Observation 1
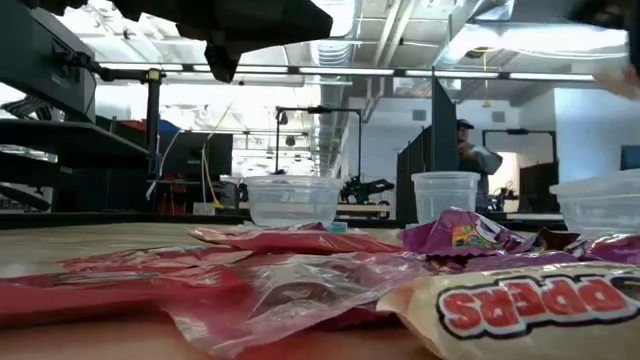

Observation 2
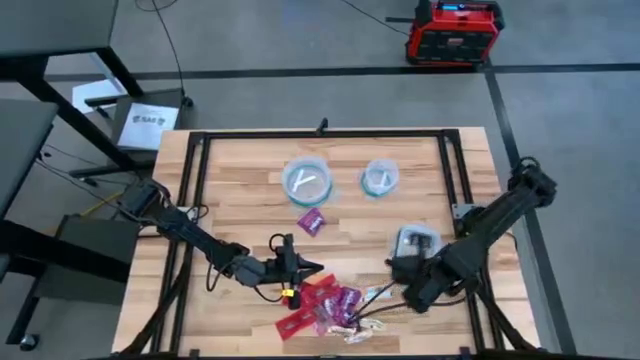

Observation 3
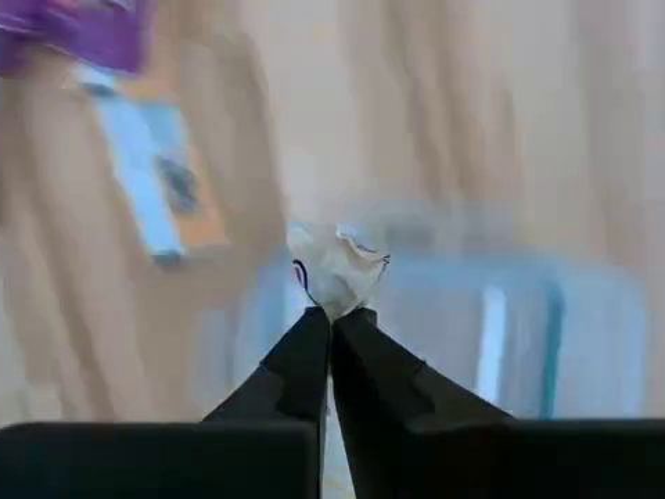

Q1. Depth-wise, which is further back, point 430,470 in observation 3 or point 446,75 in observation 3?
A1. Point 446,75 in observation 3.

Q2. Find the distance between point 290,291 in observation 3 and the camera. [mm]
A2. Approx. 237 mm.

